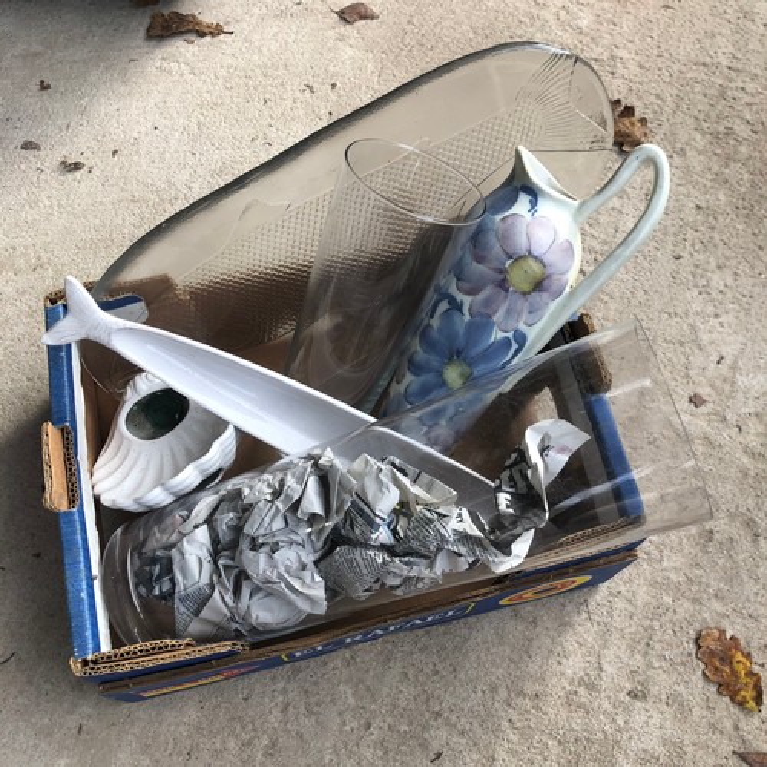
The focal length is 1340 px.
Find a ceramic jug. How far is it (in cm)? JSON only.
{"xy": [516, 276], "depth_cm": 102.5}
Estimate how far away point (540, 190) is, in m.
1.01
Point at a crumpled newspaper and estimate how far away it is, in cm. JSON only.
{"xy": [336, 536], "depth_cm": 99.8}
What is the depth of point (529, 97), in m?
1.09
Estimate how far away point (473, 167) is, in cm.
111.5
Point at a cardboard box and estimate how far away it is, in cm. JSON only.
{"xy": [237, 655], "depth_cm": 102.5}
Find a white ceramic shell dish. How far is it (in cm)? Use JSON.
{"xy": [160, 448], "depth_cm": 111.8}
